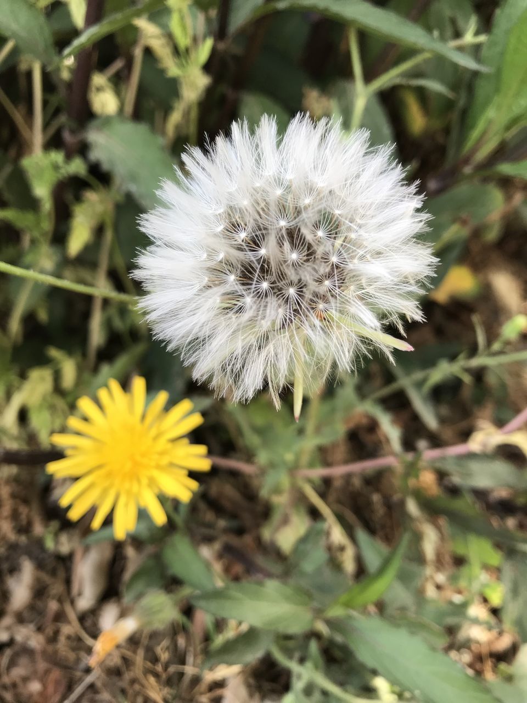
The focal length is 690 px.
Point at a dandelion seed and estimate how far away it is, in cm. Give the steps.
Location: (304, 261)
Edge pixels: (157, 334), (414, 185)
Size in pixels = √((414 - 157)² + (334 - 185)²) = 297 px
True size ≈ 4.9 cm
Distance = focal length · true size / size in pixels = 690 · 4.9 / 297 = 11.4 cm
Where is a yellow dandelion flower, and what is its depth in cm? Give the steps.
Location: (128, 456)
Edge pixels: (60, 501), (198, 413)
Size in pixels = √((198 - 60)² + (501 - 413)²) = 164 px
True size ≈ 3.2 cm
Distance = focal length · true size / size in pixels = 690 · 3.2 / 164 = 13.5 cm
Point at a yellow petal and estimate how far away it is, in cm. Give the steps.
Location: (71, 466)
Edge pixels: (45, 469), (98, 463)
Size in pixels = √((98 - 45)² + (469 - 463)²) = 53 px
True size ≈ 1.0 cm
Distance = focal length · true size / size in pixels = 690 · 1.0 / 53 = 13.0 cm
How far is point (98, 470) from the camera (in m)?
0.133
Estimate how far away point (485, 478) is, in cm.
16.2
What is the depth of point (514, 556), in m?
0.164
